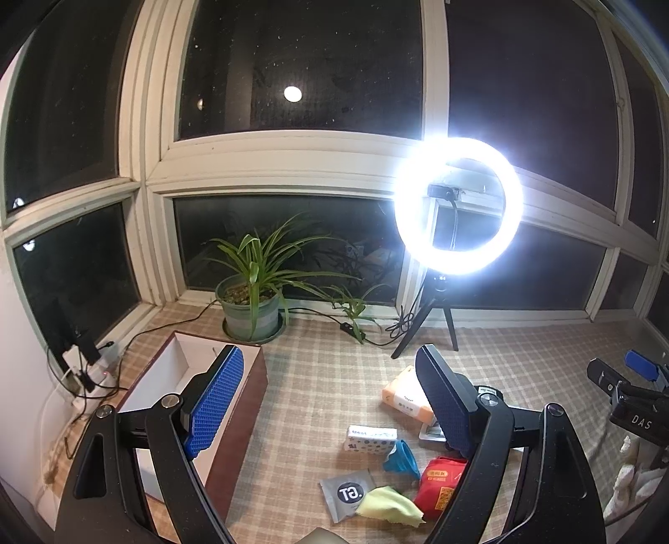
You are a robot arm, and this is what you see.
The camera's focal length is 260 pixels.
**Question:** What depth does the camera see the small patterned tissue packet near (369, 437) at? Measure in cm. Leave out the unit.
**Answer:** 31.8

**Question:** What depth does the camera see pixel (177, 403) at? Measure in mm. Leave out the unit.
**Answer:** 68

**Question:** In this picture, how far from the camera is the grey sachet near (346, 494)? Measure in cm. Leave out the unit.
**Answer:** 26.9

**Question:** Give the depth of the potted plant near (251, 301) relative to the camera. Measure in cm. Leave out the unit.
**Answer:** 45.0

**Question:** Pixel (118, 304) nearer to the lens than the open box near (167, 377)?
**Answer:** Nope

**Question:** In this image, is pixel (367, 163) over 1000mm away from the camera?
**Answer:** Nope

